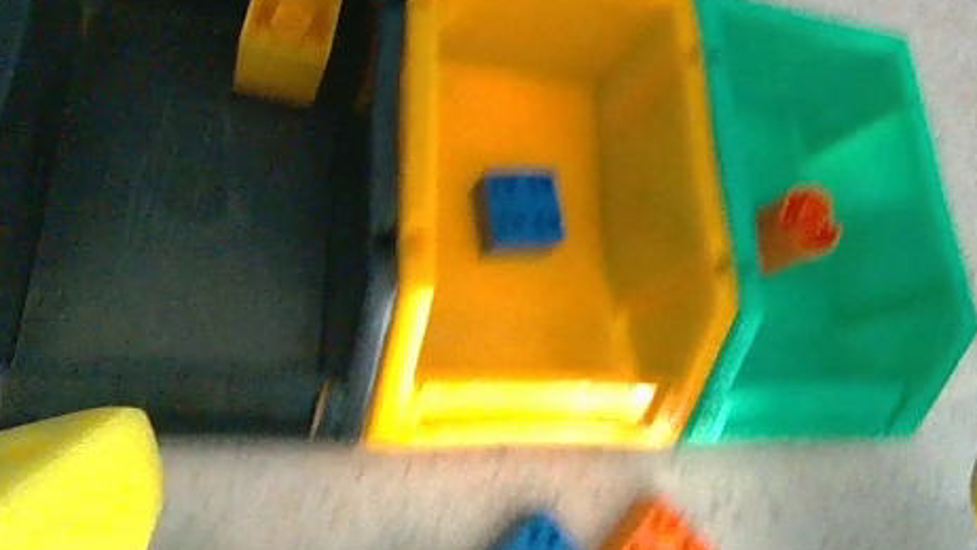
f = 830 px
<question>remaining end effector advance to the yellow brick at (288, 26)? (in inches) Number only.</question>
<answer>8.9</answer>
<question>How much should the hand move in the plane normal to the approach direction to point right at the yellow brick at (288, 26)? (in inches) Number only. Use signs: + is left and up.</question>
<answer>4.1, -1.0</answer>
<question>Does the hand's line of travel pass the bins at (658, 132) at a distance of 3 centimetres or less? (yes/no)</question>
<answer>no</answer>
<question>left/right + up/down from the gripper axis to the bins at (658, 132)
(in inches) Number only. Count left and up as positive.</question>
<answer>-1.5, -2.9</answer>
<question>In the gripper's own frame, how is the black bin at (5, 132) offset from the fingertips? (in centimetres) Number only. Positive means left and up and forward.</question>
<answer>15.7, -2.6, 13.6</answer>
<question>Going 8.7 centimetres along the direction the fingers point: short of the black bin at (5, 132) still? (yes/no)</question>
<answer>yes</answer>
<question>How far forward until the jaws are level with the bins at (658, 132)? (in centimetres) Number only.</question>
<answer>23.8</answer>
